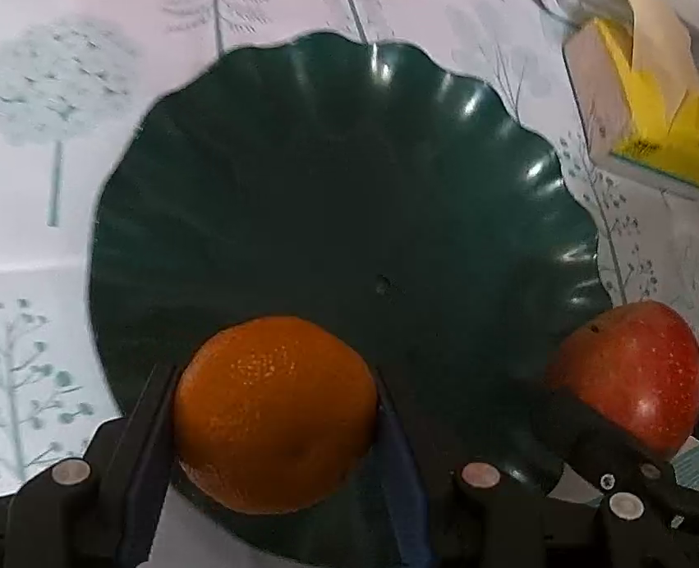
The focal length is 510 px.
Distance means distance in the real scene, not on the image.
Question: Now find how far the spot at (135, 174) is from the spot at (60, 180). Round it.
Answer: About 5 cm.

Question: which is nearer, the spot at (356, 313) or the spot at (135, 174)
Answer: the spot at (135, 174)

Question: How far back from the lens is the spot at (60, 180)? Round it.
Answer: Roughly 20 cm from the viewpoint.

Question: For my depth test, please say which of the spot at (273, 348) and the spot at (503, 399) is the farther object.
Answer: Probably the spot at (503, 399).

Question: Identify whichever of the spot at (269, 4) and the spot at (75, 394) lies farther from the camera.
Answer: Probably the spot at (269, 4).

Question: Let me check the distance from the spot at (269, 4) to the spot at (503, 399). Round it.
Answer: I'd say 25 cm.

Question: How far apart, point to point, are the spot at (273, 348) and the spot at (356, 313)? Round it.
Answer: Straight line: 12 cm.

